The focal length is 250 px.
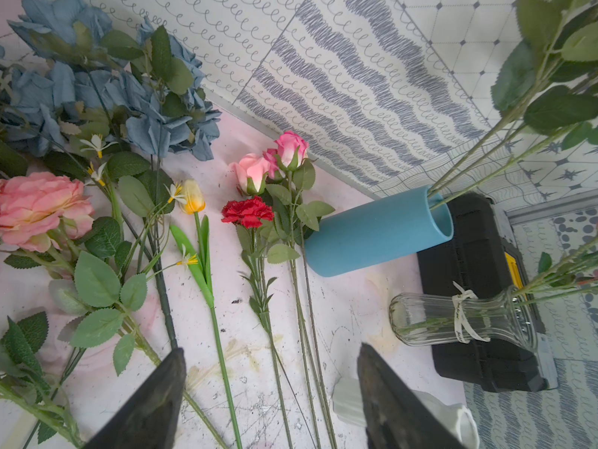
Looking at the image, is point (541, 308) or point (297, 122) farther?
point (541, 308)

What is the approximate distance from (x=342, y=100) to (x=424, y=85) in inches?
5.11

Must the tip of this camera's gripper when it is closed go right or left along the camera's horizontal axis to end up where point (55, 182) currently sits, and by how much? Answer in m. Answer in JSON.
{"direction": "left", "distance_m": 0.198}

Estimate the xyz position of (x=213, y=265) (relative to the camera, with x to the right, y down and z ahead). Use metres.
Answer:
(-0.121, 0.053, 0.342)

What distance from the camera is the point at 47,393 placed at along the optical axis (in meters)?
0.195

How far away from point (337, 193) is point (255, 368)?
14.81 inches

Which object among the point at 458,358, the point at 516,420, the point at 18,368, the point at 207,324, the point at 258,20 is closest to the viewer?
the point at 18,368

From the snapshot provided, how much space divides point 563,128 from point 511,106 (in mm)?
43

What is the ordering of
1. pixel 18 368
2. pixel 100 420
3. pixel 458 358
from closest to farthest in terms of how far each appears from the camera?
pixel 18 368 → pixel 100 420 → pixel 458 358

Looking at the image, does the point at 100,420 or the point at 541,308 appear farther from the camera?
the point at 541,308

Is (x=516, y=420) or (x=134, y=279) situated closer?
(x=134, y=279)

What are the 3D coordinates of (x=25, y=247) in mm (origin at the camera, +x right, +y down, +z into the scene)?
(-236, 19, 192)

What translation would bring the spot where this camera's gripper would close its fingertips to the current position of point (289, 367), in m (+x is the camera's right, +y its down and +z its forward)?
(-0.007, 0.152, 0.285)

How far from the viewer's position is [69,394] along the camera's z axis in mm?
216

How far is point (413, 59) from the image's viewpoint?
39.5cm

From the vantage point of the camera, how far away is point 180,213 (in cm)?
32.5

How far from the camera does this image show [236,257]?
0.368 metres

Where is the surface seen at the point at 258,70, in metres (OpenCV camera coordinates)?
(-0.068, -0.238, 0.406)

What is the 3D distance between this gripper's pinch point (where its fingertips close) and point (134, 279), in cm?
22.7

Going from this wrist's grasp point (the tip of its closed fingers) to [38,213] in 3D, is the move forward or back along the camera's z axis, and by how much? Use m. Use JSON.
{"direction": "forward", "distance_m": 0.087}

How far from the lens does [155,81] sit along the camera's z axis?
0.277m

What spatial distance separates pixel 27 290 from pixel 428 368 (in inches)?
29.20

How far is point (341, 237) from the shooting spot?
1.306 ft

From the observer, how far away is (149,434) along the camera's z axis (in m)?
0.067

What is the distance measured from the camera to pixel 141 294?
0.834 ft

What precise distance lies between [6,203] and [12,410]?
0.537ft

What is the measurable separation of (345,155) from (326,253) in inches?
10.21
